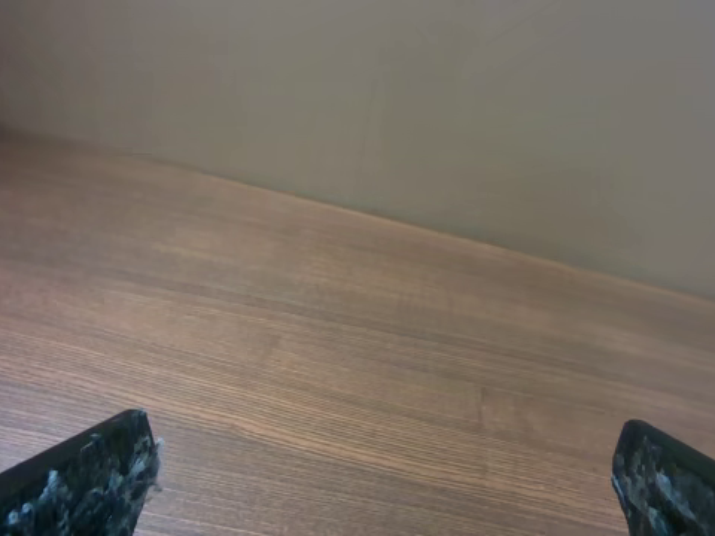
What distance is the spot at pixel 441,408 from the camera at (centimeters)?

34.8

So how far is the spot at pixel 64,118 from the spot at pixel 441,408 (centimeters)?

61.2

What's the distance between the spot at pixel 118,402 and the spot at pixel 684,99 (centimeters)?

61.8

